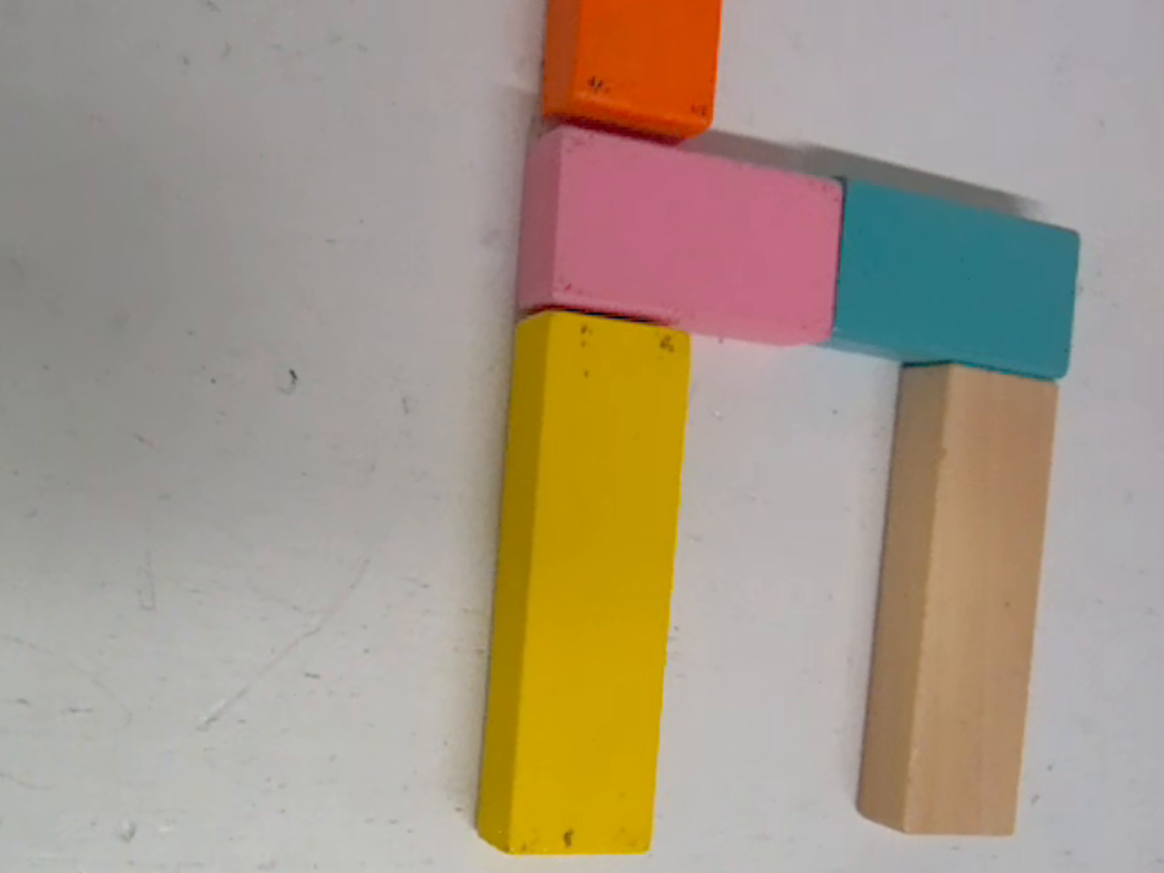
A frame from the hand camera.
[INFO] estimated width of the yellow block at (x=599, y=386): 3.2 centimeters
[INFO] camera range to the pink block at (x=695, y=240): 21.7 centimeters
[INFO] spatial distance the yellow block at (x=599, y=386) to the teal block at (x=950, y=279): 7.9 centimeters
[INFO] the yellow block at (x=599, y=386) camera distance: 21.2 centimeters
